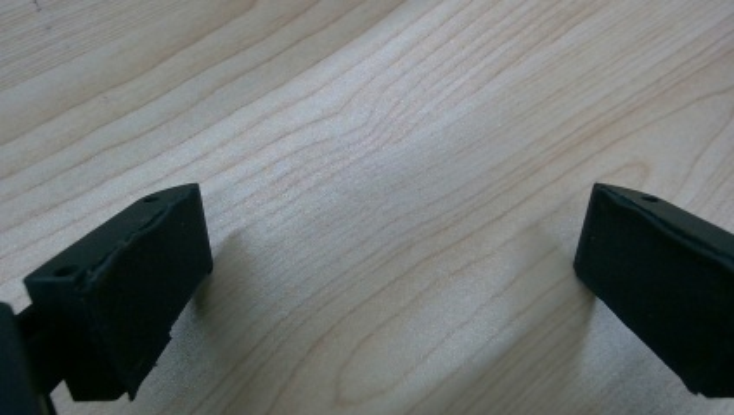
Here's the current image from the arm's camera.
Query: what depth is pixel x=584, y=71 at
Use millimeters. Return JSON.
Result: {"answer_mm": 126}
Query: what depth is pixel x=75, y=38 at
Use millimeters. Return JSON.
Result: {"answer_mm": 128}
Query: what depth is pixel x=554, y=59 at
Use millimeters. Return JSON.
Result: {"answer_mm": 128}
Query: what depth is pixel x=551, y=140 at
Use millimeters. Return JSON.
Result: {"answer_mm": 116}
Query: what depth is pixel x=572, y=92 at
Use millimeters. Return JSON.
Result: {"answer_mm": 123}
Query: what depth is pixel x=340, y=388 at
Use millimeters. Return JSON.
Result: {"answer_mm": 91}
